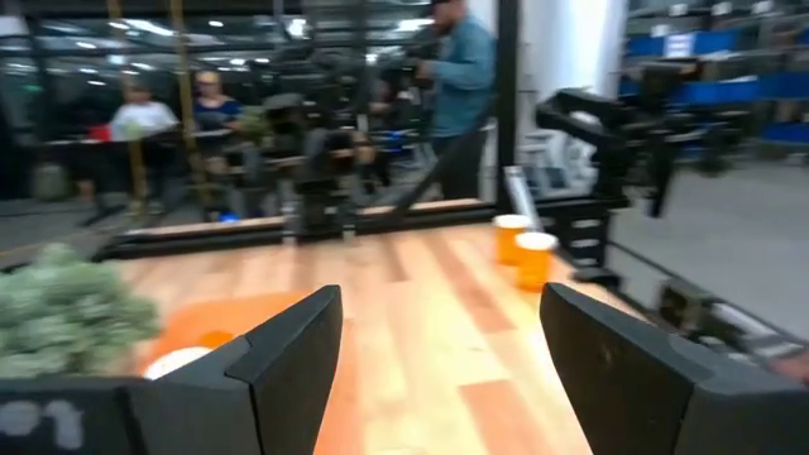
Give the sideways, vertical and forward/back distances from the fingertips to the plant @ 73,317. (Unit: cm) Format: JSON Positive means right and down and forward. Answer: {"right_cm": -25.5, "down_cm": 10.4, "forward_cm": 16.0}
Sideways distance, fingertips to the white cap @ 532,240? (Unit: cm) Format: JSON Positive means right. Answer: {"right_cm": 14.9}
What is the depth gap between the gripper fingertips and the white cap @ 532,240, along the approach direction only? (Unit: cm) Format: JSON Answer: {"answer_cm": 39.7}
